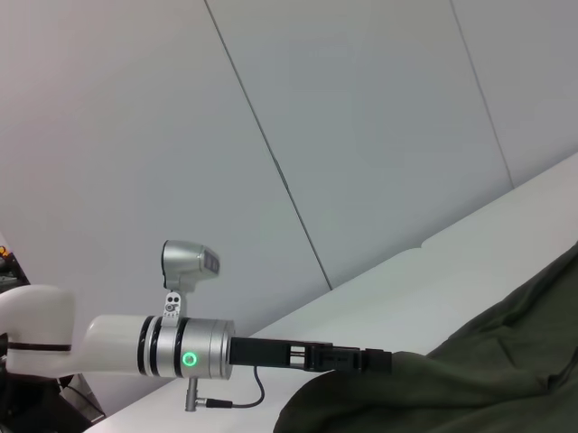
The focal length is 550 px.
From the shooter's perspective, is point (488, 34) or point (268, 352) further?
point (488, 34)

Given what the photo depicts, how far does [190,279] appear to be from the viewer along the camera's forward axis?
524mm

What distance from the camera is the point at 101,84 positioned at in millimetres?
765

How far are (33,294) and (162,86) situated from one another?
15.76 inches

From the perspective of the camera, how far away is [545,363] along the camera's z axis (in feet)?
1.61

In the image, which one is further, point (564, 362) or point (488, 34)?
point (488, 34)

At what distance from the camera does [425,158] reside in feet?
3.13

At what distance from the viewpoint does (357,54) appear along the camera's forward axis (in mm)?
879

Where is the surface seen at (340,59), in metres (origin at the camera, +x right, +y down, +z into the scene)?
(0.075, -0.254, 0.871)

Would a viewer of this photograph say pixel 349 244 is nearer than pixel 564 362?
No

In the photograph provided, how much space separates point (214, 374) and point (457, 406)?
0.22 m

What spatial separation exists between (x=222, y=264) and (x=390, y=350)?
32.7cm

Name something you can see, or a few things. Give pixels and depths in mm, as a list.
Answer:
- shirt (469, 380): 505 mm

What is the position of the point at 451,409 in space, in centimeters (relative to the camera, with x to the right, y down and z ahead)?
(13.8, 16.8, 48.5)

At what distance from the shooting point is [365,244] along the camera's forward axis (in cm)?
94.5

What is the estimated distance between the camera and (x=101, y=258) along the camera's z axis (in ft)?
2.65

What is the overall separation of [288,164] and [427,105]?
26.7 cm

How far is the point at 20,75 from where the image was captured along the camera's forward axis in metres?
0.73
